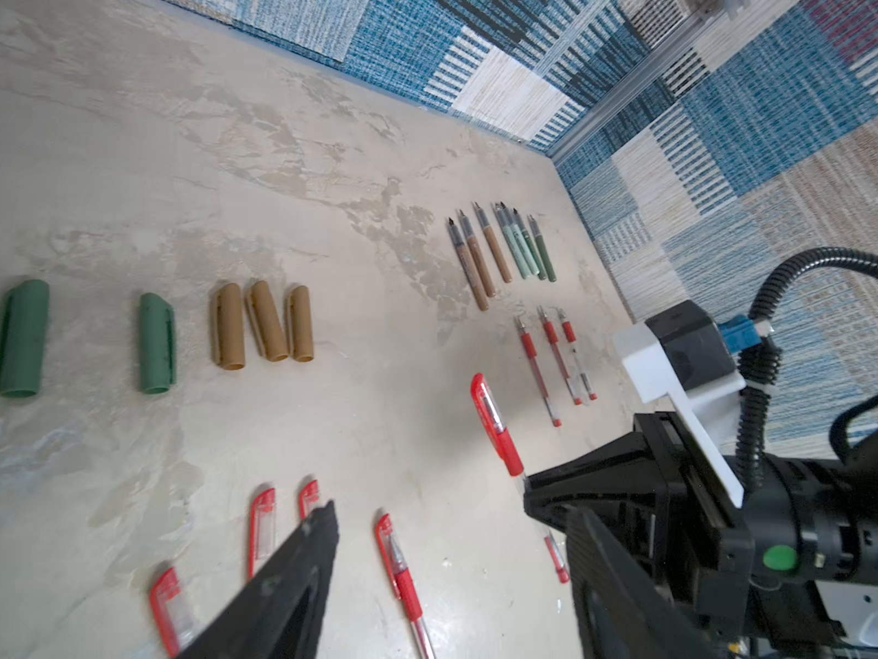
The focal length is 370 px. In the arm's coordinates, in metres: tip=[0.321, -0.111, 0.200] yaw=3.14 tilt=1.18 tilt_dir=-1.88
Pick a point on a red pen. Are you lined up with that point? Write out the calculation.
Red pen: pixel (397, 566)
Spot straight below the gripper: (253, 570)
Error right in the picture ≈ 0.092 m
Error up in the picture ≈ 0.004 m
Picture right, in the arm's axes = (cos(yaw), sin(yaw)) = (cos(3.14), sin(3.14)) = (-1.000, 0.002)
Picture up, in the arm's axes = (-sin(yaw), cos(yaw)) = (-0.002, -1.000)
Move = error right · picture right + error up · picture up = 0.092 · (-1.000, 0.002) + 0.004 · (-0.002, -1.000) = (-0.092, -0.004) m
New position = tip + move = (0.321, -0.111) + (-0.092, -0.004) = (0.229, -0.115) m
Length of the move = √((-0.092)² + (-0.004)²) = 0.092 m
Lined up (within 0.02 m)? 0.092 ≥ 0.02, so no
